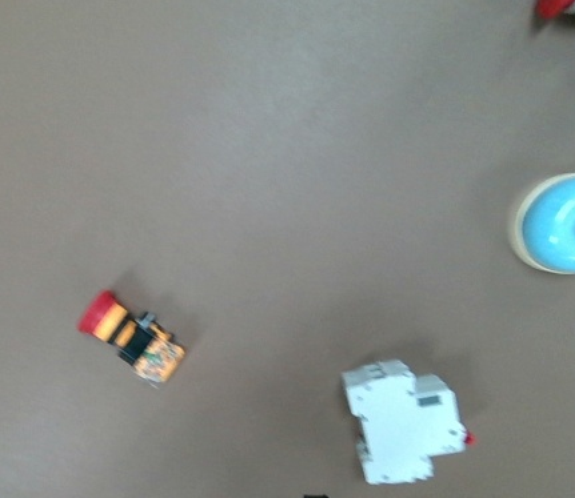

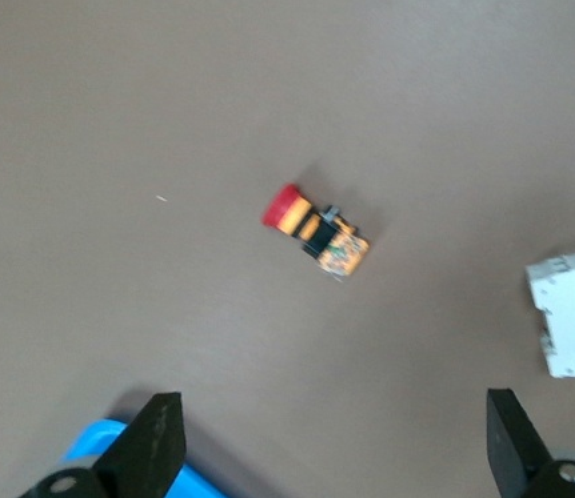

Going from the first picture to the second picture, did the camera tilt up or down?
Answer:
Down
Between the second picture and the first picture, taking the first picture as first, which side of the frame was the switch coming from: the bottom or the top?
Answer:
The bottom
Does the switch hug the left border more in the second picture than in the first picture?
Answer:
No
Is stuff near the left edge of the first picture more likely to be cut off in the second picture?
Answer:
No
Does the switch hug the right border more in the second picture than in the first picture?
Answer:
Yes
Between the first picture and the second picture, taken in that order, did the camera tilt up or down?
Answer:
Down
